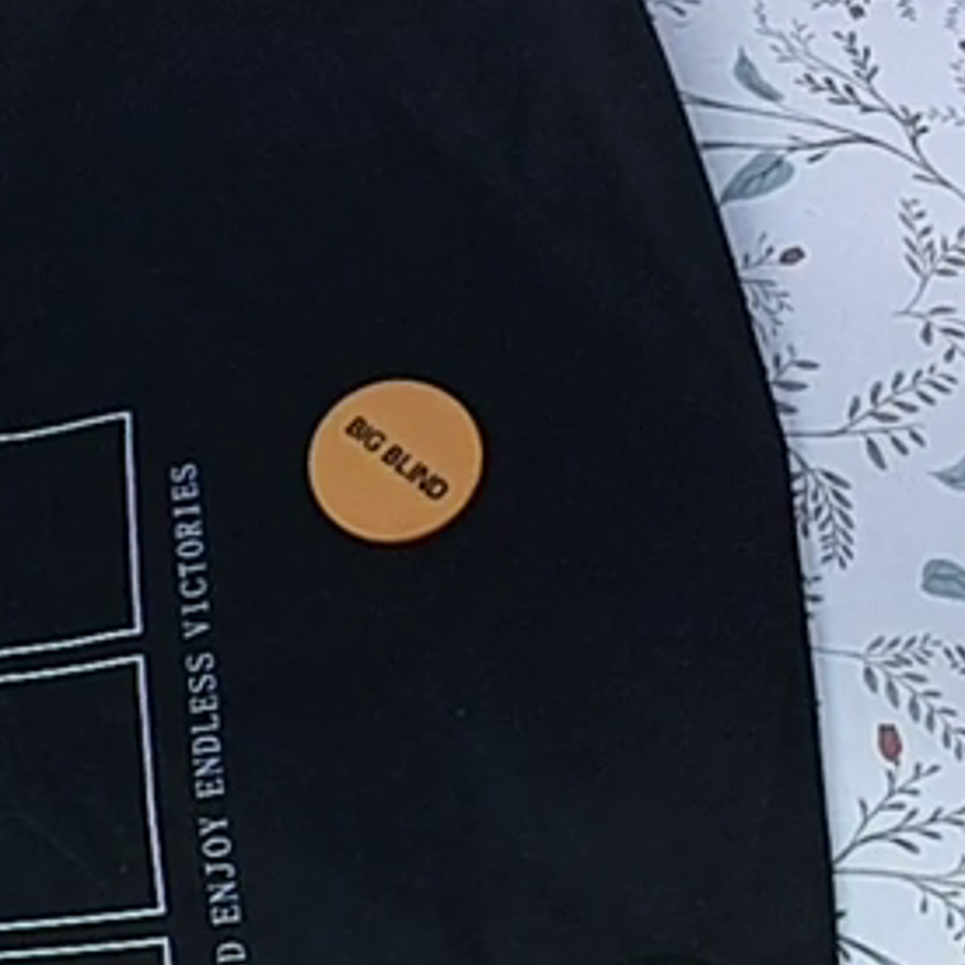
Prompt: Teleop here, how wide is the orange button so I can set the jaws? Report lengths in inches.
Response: 2

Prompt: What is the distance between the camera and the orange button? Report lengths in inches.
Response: 13

